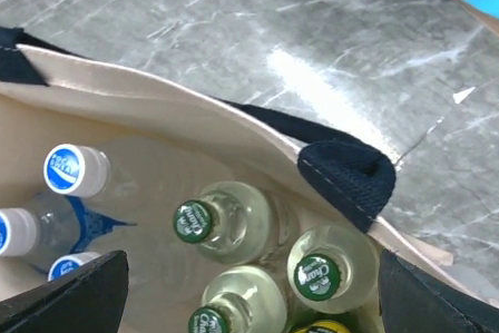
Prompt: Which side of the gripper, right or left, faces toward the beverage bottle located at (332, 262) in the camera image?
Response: right

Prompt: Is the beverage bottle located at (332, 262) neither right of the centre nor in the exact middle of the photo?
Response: no

